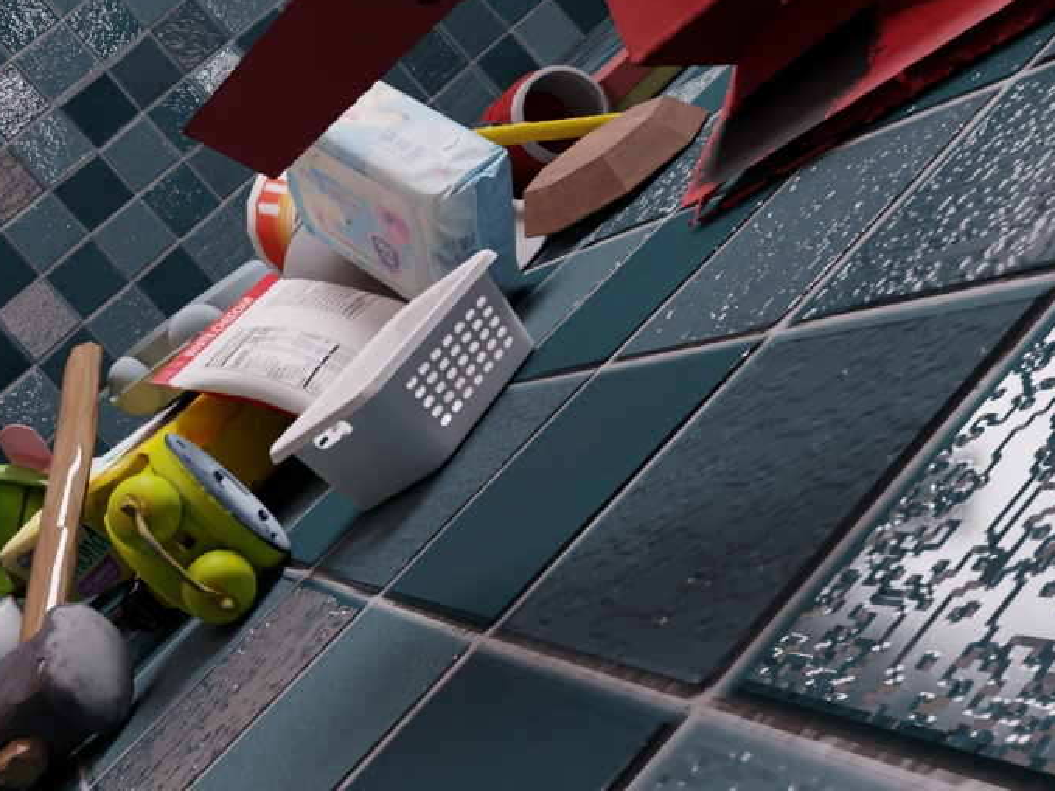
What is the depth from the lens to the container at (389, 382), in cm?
65.4
